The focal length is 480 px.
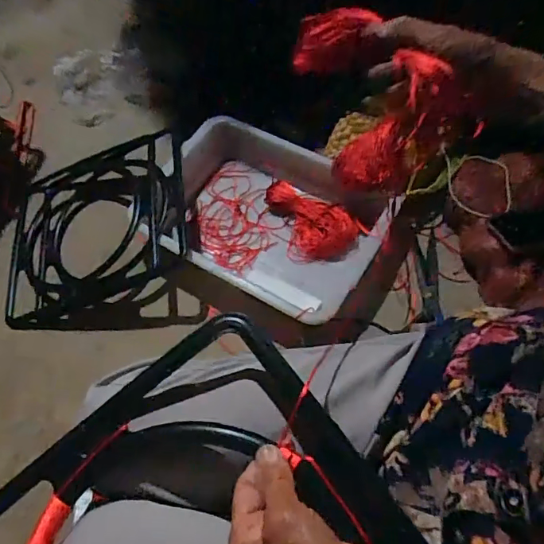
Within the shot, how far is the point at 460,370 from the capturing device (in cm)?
37.5

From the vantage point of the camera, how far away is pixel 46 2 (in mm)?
1382

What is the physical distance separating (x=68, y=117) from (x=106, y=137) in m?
0.095

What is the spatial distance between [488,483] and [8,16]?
1.625 meters

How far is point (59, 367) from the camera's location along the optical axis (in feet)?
2.787

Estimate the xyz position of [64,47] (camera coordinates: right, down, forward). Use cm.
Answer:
(-62.5, -67.5, 145.0)

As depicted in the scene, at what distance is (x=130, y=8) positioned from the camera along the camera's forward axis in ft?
4.568

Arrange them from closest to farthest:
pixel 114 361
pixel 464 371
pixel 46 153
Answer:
pixel 464 371
pixel 114 361
pixel 46 153

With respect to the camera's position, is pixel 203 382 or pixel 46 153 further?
pixel 46 153

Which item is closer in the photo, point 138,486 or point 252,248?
point 138,486

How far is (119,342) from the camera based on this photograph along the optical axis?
0.864 metres

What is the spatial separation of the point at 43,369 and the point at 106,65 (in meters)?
0.741

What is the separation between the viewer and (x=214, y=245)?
3.021ft

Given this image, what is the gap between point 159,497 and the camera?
1.249 ft

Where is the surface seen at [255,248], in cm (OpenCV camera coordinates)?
(-3.1, -4.4, 91.2)

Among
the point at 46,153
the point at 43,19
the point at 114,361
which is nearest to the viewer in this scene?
the point at 114,361

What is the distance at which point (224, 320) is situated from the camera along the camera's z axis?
0.380 m

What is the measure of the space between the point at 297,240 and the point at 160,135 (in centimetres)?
34.9

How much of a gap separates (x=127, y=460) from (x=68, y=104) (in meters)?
1.010

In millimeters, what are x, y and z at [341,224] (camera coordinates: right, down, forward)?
(127, -87, 883)

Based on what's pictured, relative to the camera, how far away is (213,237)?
930 millimetres

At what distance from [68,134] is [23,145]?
102mm
